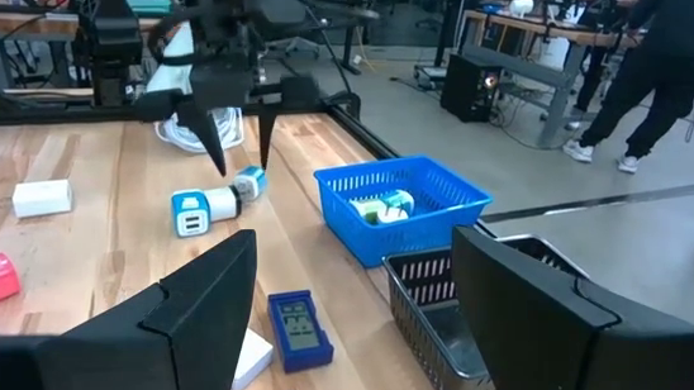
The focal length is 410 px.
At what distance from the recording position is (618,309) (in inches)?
2.57

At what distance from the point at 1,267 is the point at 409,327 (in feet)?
1.020

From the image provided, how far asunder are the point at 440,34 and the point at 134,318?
5.119m

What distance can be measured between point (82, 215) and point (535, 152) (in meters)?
3.291

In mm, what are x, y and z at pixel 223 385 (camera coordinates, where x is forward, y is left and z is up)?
(82, 25, -38)

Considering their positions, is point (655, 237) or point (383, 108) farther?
point (383, 108)

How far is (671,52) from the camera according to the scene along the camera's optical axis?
89.25 inches

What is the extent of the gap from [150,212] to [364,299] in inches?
9.77

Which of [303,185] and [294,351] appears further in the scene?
[303,185]

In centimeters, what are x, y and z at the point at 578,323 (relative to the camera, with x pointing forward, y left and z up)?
(6.3, -3.4, -1.9)

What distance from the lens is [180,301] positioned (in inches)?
2.62

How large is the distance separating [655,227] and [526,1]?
6.081 feet

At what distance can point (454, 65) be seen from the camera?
3.606 metres

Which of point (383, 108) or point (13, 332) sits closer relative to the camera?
point (13, 332)

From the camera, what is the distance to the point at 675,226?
7.934 feet

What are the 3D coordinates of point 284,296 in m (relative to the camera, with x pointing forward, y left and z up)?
(0.330, 0.051, -0.081)

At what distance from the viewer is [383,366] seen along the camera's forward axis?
0.306 metres

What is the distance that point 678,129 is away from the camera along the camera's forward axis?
4011 mm

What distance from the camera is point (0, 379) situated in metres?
0.033

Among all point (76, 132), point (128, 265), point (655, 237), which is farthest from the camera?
point (655, 237)

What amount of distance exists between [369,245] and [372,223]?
0.208 feet

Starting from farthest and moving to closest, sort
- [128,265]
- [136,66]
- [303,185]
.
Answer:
[136,66], [303,185], [128,265]

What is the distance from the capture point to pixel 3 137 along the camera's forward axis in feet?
1.784
